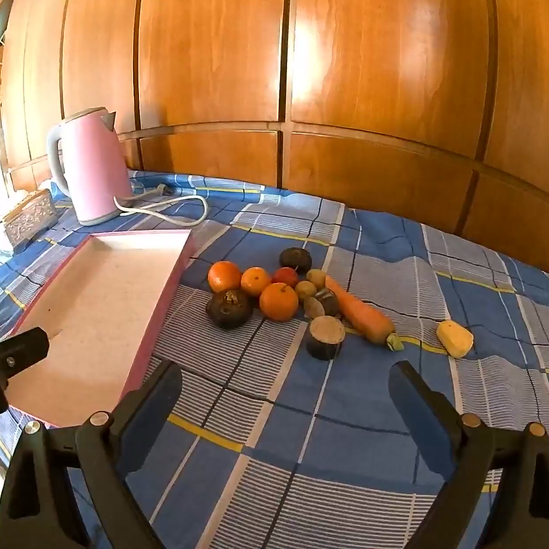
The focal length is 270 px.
Q1. If a wiper moved rightward across the whole photo, which would it pass later, the yellow chunk or the dark wrinkled round fruit @ column 230, row 307?
A1. The yellow chunk.

Q2. Would nudging the yellow chunk leftward in the camera's view give it more room from the dark wrinkled round fruit @ column 230, row 307?
A2. No.

Q3. To hide the carrot, which half of the photo should you cover, the left or right?
A3. Right.

Q4. Moving sideways at a steady speed, the carrot would exit the picture slowest by heading which way, left or right?
A4. Left.

